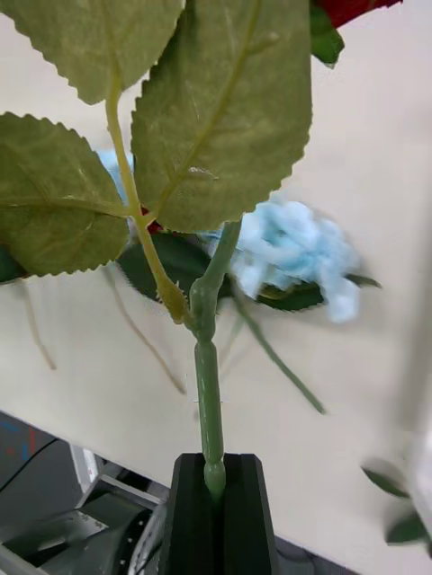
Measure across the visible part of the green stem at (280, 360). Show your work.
True span ≈ 15.0 cm
Edge pixels: (234, 298), (320, 413)
Span in the image = √((320 - 234)² + (413 - 298)²) = 144 px
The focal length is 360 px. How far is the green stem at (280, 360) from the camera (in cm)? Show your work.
Distance = focal length · true span / span in the image = 360 · 15.0 / 144 = 37.5 cm
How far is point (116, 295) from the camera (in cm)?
46.4
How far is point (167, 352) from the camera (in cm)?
44.3
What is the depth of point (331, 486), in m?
0.377
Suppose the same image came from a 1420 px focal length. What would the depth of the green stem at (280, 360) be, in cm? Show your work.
Distance = focal length · true span / span in the image = 1420 · 15.0 / 144 = 147.9 cm
